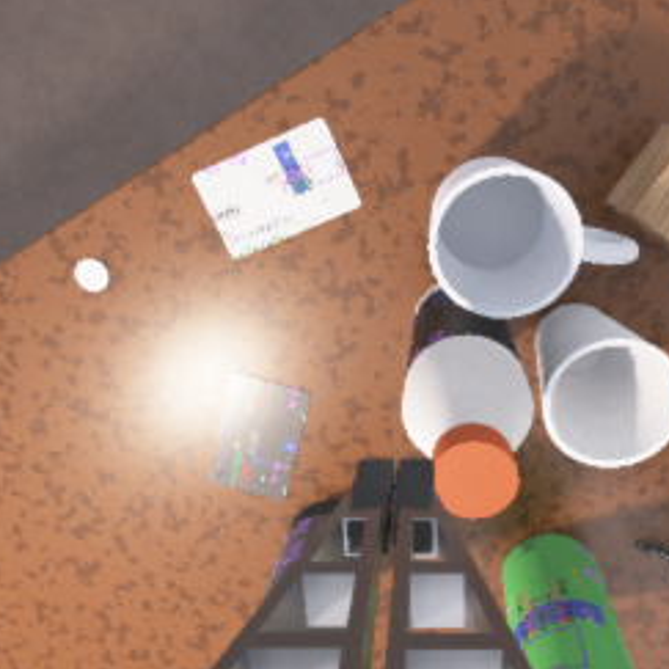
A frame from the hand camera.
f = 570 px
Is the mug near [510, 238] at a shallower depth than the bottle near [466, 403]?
No.

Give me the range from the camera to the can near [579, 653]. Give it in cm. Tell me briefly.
Along the camera's viewing axis, the can near [579, 653] is 29.7cm out.

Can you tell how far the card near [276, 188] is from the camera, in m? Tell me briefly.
The distance between the lens and the card near [276, 188] is 0.338m.

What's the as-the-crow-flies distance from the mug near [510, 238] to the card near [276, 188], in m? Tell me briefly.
From the mug near [510, 238] to the card near [276, 188] it is 0.140m.

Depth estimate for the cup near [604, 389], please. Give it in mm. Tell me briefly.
Measured from the camera, the cup near [604, 389] is 313mm away.

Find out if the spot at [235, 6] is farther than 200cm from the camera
No.

